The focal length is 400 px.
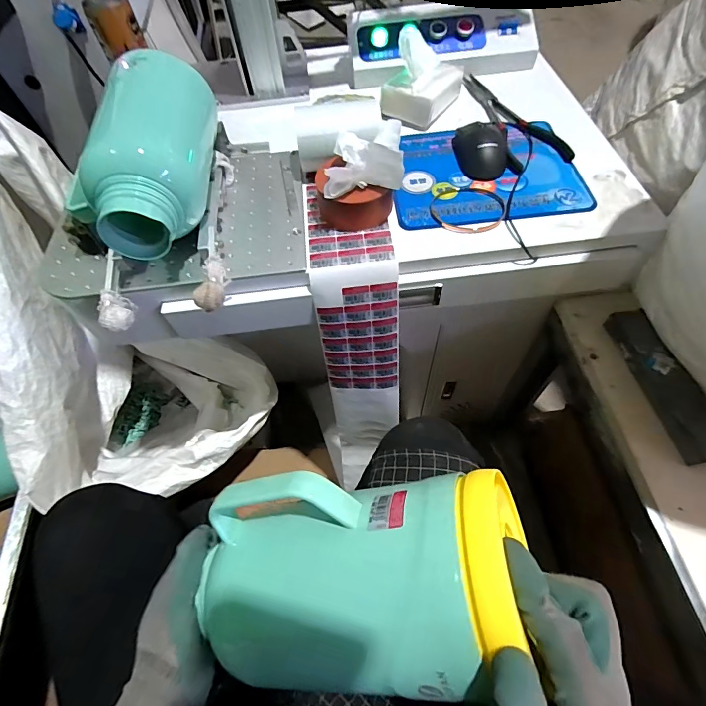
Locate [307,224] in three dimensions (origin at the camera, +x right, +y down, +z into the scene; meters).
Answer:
(-0.060, -0.170, 0.532)

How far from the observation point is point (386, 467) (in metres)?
0.446

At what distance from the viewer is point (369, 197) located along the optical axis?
49.6cm

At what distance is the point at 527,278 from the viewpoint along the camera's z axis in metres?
0.515

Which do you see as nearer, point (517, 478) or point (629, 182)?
point (629, 182)

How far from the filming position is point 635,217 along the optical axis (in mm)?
506

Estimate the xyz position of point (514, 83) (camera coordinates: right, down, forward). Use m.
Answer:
(0.276, -0.458, 0.682)

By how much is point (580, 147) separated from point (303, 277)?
0.459 meters

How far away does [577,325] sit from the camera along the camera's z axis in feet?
1.848

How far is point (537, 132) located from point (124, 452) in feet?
3.694

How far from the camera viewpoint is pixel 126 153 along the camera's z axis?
43.3 cm

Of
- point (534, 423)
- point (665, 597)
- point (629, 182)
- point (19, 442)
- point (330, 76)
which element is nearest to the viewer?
point (665, 597)

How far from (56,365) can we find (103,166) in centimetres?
45.4

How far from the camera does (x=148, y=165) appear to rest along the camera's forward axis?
439 mm

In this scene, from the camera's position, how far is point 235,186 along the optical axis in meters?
0.570

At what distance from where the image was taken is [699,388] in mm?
473

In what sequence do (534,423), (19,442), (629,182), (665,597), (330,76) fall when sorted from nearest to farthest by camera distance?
(665,597)
(629,182)
(19,442)
(330,76)
(534,423)

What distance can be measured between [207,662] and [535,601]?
0.257 metres

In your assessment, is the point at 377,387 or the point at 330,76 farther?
the point at 330,76

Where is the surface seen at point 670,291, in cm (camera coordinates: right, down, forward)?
(36.0, -7.0, 45.5)

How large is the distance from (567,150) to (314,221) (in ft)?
1.241

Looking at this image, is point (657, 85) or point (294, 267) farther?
point (657, 85)

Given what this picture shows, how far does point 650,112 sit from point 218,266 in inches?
32.58
